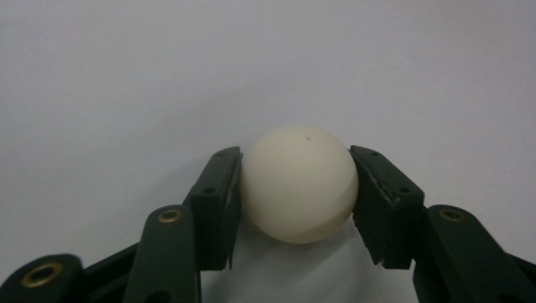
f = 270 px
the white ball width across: 0.035 m
